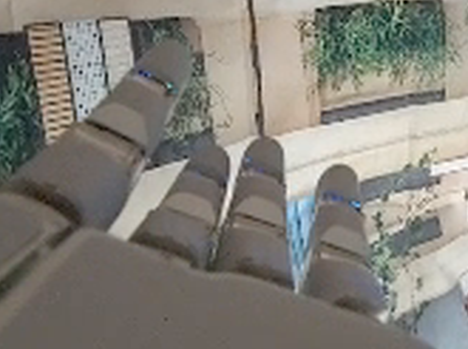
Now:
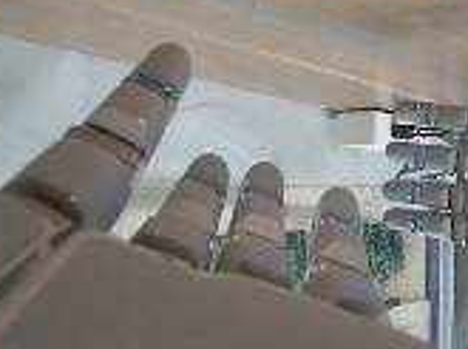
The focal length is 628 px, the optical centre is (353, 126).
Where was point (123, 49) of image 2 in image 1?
out of view
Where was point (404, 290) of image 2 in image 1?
out of view
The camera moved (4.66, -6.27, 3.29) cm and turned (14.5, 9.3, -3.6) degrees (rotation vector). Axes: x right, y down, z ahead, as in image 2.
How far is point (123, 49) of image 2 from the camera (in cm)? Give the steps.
Match in image 1: out of view, so can't triangulate
Depth ≈ 57.8 cm
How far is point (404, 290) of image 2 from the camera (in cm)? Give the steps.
Match in image 1: out of view, so can't triangulate
Depth ≈ 102.8 cm
